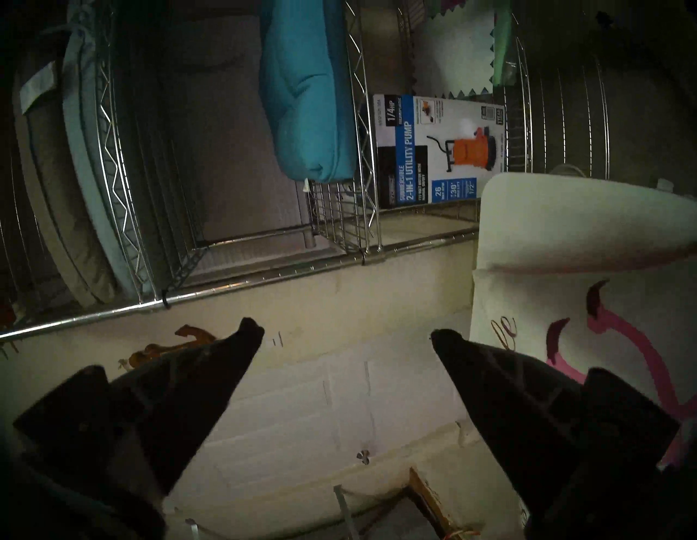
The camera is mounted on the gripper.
Roughly how much farther back than point x=517, y=395 is point x=431, y=279?
1.095 metres behind.
How far is point x=517, y=234 from me, looking through this camera?
The camera is 0.385 metres from point x=517, y=234.
depth from camera for point x=202, y=384
It's roughly 0.076 metres from the lens.
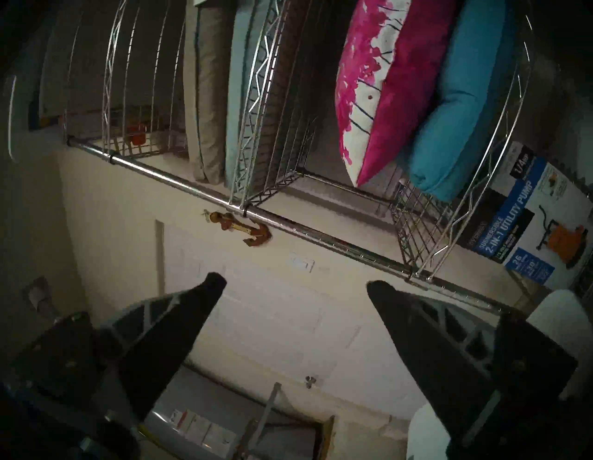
Roughly how much farther back than point x=449, y=328 is point x=309, y=312?
1.117 metres behind.
How far is point x=242, y=242 from me, looking through this camera?
The camera is 1.102 metres from point x=242, y=242.
depth from camera for point x=190, y=38
It's roughly 0.359 metres from the lens.
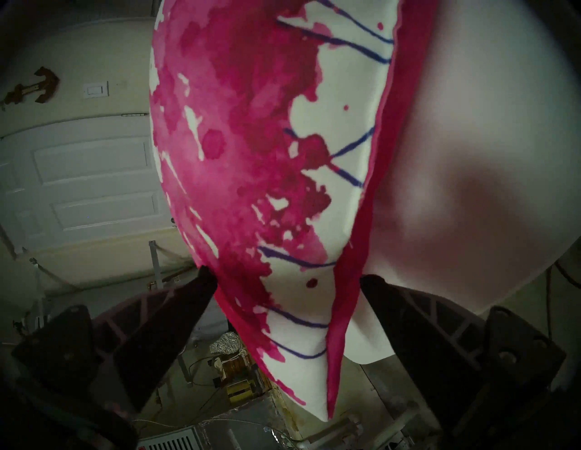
How far is point x=83, y=283 from me, looking through this camera?
The camera is 1.402 metres from point x=83, y=283.
depth from camera for point x=188, y=414
It's roughly 1.310 metres from the lens.
